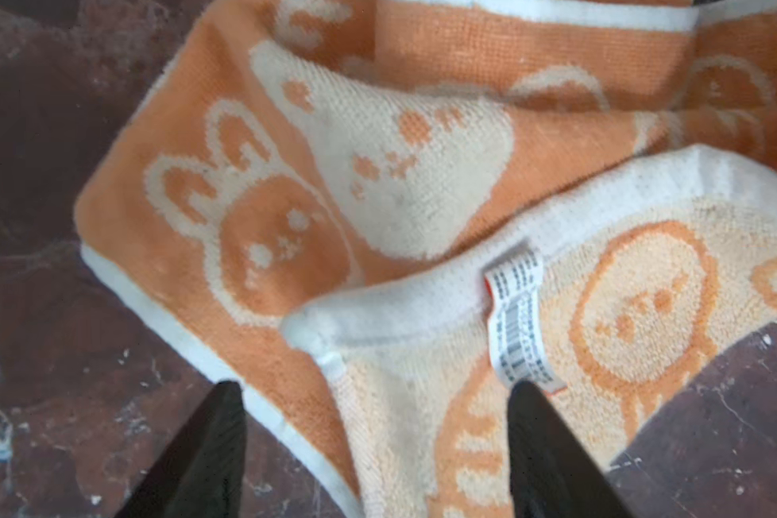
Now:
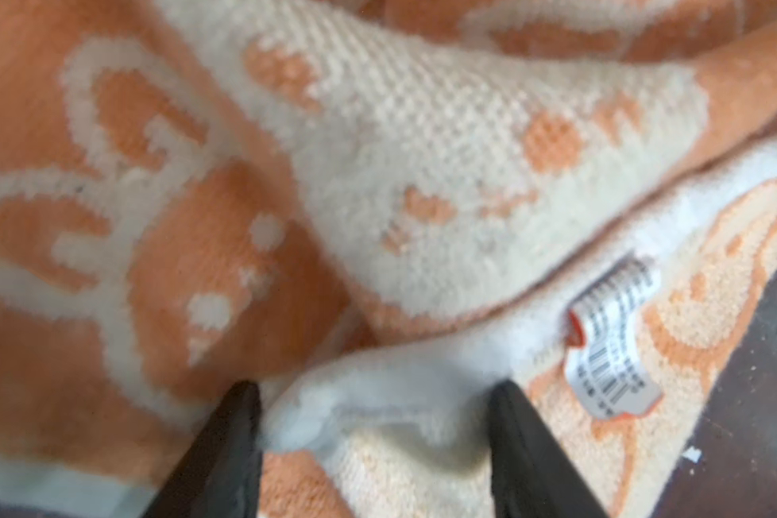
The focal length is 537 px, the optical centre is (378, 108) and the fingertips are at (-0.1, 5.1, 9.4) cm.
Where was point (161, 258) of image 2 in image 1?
[239, 218]
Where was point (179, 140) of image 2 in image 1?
[256, 156]
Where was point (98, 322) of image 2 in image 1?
[204, 243]
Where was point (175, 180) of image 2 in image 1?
[251, 177]
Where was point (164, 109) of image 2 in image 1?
[250, 139]
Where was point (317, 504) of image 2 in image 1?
[316, 419]
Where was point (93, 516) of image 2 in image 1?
[185, 356]
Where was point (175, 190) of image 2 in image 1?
[251, 182]
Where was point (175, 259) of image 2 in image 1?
[246, 221]
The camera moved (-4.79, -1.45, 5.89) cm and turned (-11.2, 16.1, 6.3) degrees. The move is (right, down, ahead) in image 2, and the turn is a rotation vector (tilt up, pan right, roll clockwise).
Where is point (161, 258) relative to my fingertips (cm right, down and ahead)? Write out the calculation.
In image 1: (239, 218)
Lens distortion: small
Without the rotation = (239, 218) rotated by (11.2, -16.1, -6.3) degrees = (75, 142)
Shift in y = 142 − 258 = -116 px
Pixels from centre = 142 − 108 = 34 px
Depth = (focal length × move down − pixels from centre × move ahead) / shift = (537 × (-1.45) − 34 × 5.89) / (-116) = (-778.65 − 200.26) / (-116) = -978.91 / (-116) = 8.4 cm
Right of the camera ≈ -3.4 cm
Down from the camera ≈ 2.2 cm
From the fingertips = (right, down, depth) − fingertips = (-3.4, 2.2, 8.4) − (-0.1, 5.1, 9.4) = (-3.3, -2.9, -1.0) cm
Would the fingertips close on that exact spot? no
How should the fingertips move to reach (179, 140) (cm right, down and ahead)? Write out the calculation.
In image 1: (256, 156)
Lens distortion: small
Without the rotation = (256, 156) rotated by (11.2, -16.1, -6.3) degrees = (83, 73)
Shift in x = 83 − 179 = -96 px
Pixels from centre = 83 − 378 = -295 px
Depth = (focal length × move right − pixels from centre × move ahead) / shift = (537 × (-4.79) − (-295) × 5.89) / (-96) = (-2572.23 − (-1737.55)) / (-96) = -834.68 / (-96) = 8.7 cm
Right of the camera = (x − centre x) × depth / focal length = (179 − 378) × 8.7 / 537 = -3.2 cm
Down from the camera = (y − centre y) × depth / focal length = (140 − 108) × 8.7 / 537 = 0.5 cm
From the fingertips = (right, down, depth) − fingertips = (-3.2, 0.5, 8.7) − (-0.1, 5.1, 9.4) = (-3.1, -4.6, -0.7) cm
Would the fingertips close on that exact spot? no
